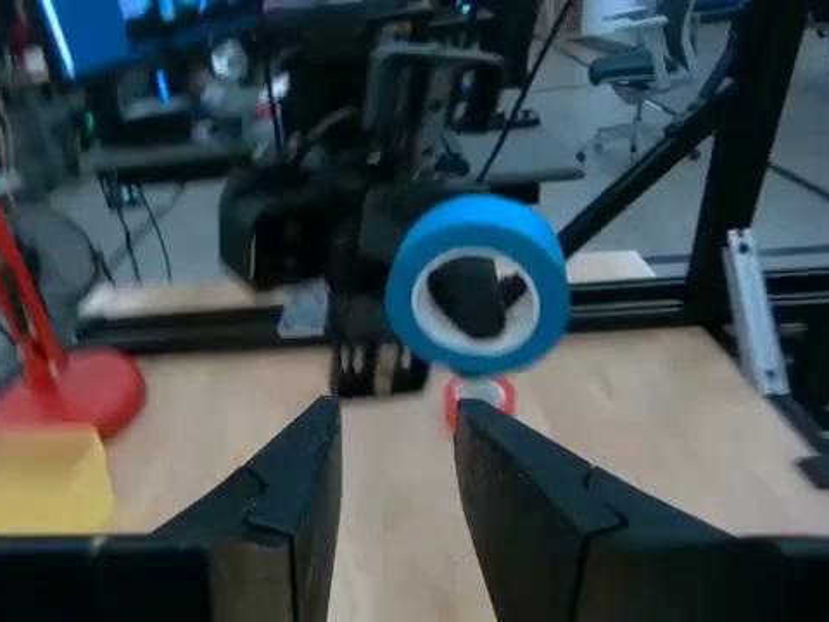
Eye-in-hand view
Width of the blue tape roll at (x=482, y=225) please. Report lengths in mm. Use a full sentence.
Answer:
The width across the blue tape roll at (x=482, y=225) works out to 58 mm.
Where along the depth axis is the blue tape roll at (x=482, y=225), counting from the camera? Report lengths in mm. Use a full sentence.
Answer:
Looking through the camera, the blue tape roll at (x=482, y=225) is about 175 mm away.
